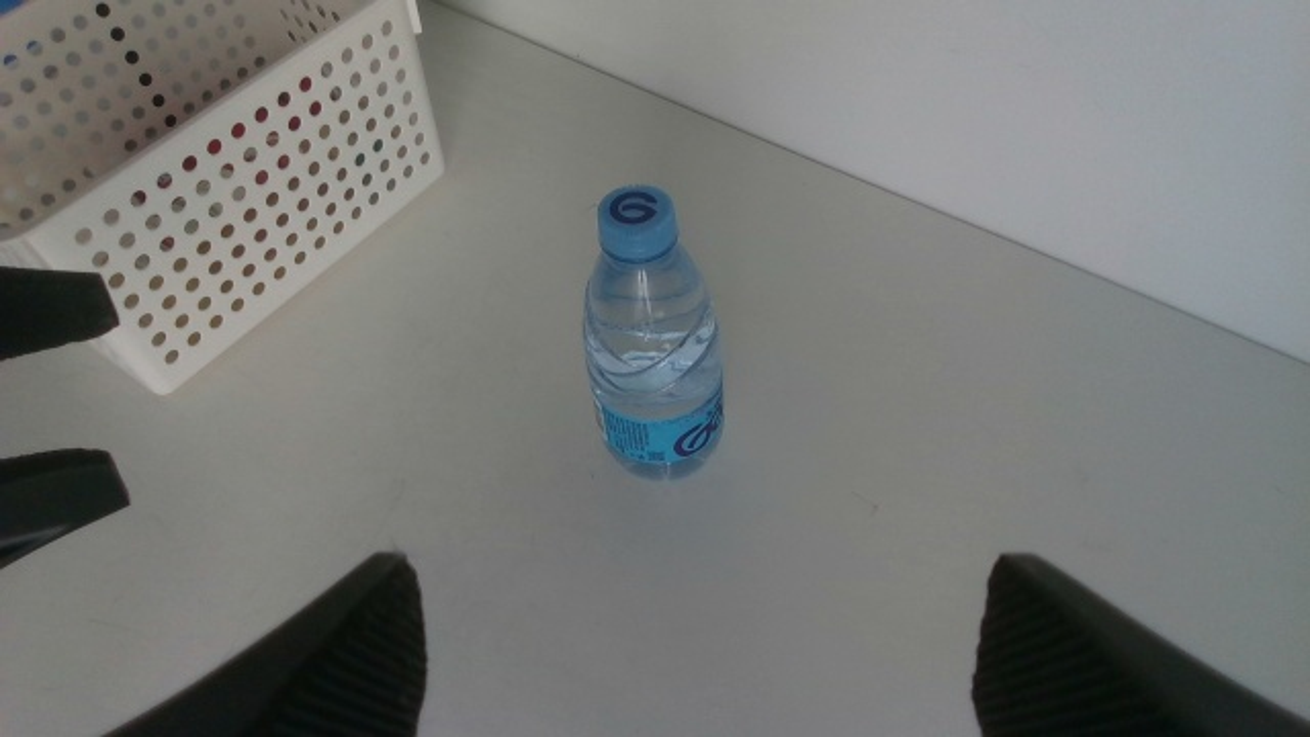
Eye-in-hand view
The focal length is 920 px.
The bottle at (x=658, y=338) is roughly 2.4 in across.
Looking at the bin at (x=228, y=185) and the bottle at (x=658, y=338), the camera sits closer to the bottle.
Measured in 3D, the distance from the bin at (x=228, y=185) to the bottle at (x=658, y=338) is 10.3 in.
